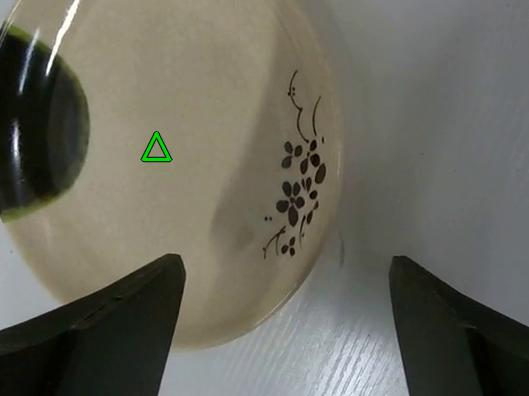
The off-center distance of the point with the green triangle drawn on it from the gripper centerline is 0.051 m left.
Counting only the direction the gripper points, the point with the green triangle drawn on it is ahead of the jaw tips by 0.048 m.
